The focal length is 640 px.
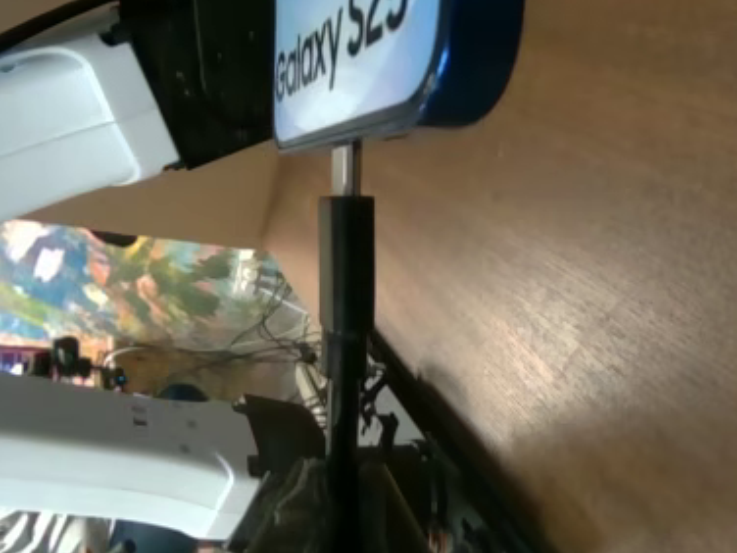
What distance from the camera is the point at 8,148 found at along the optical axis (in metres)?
0.229

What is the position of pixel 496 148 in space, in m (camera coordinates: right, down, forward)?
(0.091, -0.092, 0.453)

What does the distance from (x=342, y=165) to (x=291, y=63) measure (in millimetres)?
26

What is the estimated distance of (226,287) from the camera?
275.5 cm

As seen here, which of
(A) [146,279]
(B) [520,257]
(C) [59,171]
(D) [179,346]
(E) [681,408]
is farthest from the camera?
(D) [179,346]

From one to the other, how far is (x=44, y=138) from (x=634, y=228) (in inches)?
11.29

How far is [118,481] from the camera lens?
321 millimetres

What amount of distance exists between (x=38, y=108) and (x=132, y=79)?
0.118 feet

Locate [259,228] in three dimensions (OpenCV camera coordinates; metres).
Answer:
(-0.160, -0.071, 0.928)

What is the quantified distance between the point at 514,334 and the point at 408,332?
132 mm

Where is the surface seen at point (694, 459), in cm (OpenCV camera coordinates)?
(15.1, 8.5, 30.0)

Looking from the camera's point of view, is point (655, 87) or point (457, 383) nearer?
point (655, 87)

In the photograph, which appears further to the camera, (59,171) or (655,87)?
(655,87)

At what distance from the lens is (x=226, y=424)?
36.7cm

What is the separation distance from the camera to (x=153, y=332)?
9.037ft

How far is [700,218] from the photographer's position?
0.309m

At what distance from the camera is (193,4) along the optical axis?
0.727 feet

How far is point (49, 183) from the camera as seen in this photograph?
240 millimetres

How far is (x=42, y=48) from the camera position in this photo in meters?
0.221

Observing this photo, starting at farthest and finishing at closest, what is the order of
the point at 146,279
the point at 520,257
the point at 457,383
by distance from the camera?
the point at 146,279
the point at 457,383
the point at 520,257

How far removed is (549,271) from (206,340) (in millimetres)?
2603

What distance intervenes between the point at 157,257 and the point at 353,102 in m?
2.676
